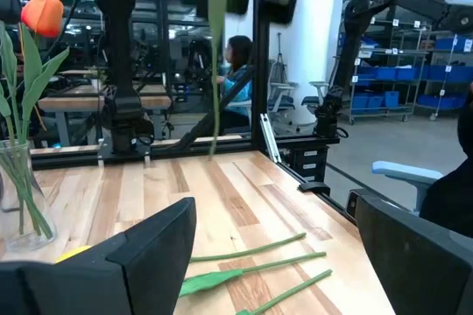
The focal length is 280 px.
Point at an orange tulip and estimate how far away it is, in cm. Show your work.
Pixel: (42, 17)
Opposite edges: (22, 18), (61, 18)
Size in the image = 61 - 22 = 39 px
Actual size ≈ 4.1 cm
Depth = focal length · actual size / size in the image = 280 · 4.1 / 39 = 29.4 cm
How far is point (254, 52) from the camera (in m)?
0.781
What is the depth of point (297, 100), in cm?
380.4
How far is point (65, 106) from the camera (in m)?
1.965
